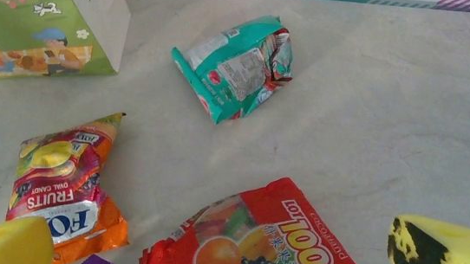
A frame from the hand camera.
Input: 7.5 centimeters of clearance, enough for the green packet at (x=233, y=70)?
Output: no
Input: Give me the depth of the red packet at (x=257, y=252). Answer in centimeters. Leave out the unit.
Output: 26.0
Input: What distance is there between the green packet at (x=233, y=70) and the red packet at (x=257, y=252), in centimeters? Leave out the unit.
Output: 19.4
